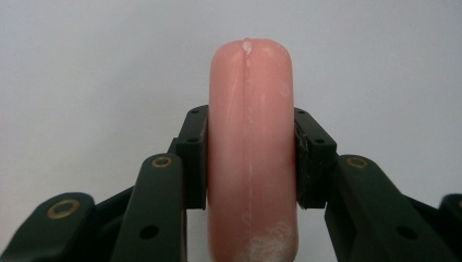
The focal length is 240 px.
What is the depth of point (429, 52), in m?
0.187
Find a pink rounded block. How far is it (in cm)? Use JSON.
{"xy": [252, 193], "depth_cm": 7.0}
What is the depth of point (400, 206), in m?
0.056
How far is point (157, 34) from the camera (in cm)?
17.3
